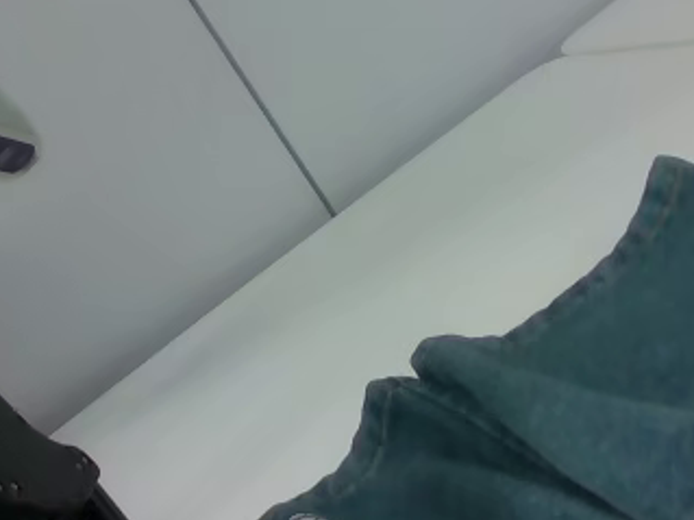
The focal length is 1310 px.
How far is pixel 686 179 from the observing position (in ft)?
1.879

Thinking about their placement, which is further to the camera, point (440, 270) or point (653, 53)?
point (653, 53)

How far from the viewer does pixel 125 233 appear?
2.908ft

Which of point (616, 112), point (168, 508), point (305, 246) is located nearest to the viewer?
point (168, 508)

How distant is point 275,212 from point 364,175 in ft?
0.239

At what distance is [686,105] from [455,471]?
0.314 metres

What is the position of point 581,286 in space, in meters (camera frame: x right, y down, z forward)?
(0.101, 0.011, 0.587)

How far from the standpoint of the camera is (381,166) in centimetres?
95.6

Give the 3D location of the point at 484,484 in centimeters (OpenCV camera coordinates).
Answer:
(4.8, 8.0, 48.5)

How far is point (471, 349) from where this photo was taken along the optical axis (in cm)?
54.8

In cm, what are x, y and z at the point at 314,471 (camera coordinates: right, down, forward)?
(-1.5, 9.5, 60.1)

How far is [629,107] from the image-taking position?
77.9 centimetres

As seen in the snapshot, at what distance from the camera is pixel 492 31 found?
973 millimetres

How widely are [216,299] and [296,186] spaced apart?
0.098 meters

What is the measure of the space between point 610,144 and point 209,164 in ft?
0.942

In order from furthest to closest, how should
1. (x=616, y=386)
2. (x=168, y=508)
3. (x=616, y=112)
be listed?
(x=616, y=112), (x=168, y=508), (x=616, y=386)

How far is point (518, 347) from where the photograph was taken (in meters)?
0.573

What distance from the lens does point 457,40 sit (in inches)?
37.93

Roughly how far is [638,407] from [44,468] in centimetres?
21.8

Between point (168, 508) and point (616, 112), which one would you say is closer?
point (168, 508)

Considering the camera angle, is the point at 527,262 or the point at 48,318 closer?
the point at 527,262

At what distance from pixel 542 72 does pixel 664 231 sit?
0.381 meters

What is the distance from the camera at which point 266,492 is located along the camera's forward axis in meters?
0.611
